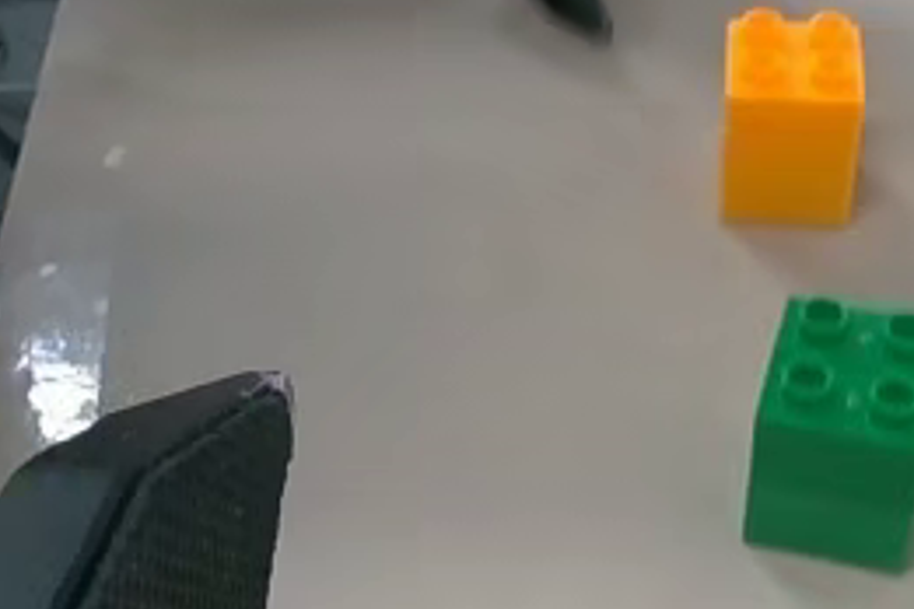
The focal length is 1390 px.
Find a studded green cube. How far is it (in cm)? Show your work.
Position in the image: (856, 379)
Edges: (823, 556), (864, 311)
Span in the image = √((864 - 823)² + (556 - 311)²) = 248 px
Actual span ≈ 4.5 cm
Distance from the camera = focal length · actual span / span in the image = 1390 · 4.5 / 248 = 25.2 cm
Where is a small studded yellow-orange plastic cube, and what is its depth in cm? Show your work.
Position in the image: (793, 64)
Edges: (789, 221), (797, 18)
Span in the image = √((797 - 789)² + (221 - 18)²) = 203 px
Actual span ≈ 4.6 cm
Distance from the camera = focal length · actual span / span in the image = 1390 · 4.6 / 203 = 31.5 cm
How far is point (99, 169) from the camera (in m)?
0.34
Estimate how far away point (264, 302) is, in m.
0.31
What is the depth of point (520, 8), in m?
0.39
